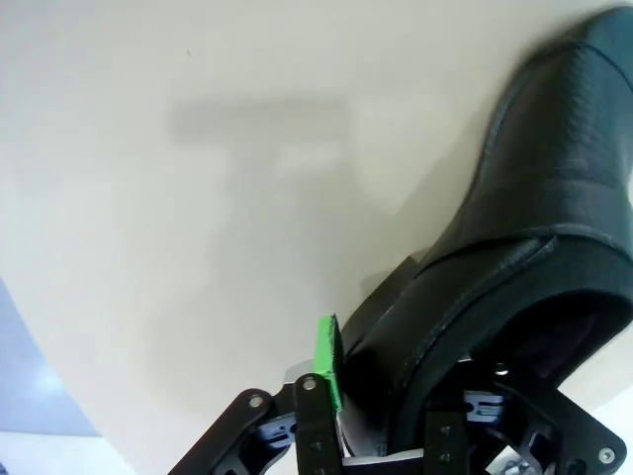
Prompt: what's the gap in depth from the surface at 587,269 to the surface at 273,193
Round it. Say it as you would aloud.
Response: Six centimetres

Prompt: Which has more distance from the camera: the surface at 446,297 or the surface at 433,168?
Response: The surface at 433,168

Prompt: How far from the surface at 446,297 is the surface at 273,193? Round it. Say it as you would aloud.
Response: Nine centimetres

Prompt: Estimate how far from the lens the surface at 121,76 is. Round it. Say it as you would aloud.
Response: Thirteen centimetres

Prompt: does the surface at 369,190 sit further than 20 centimetres away from the lens
Response: No

Prompt: Depth to the surface at 119,77, please. Round it. Say it as you would aloud.
Response: Thirteen centimetres

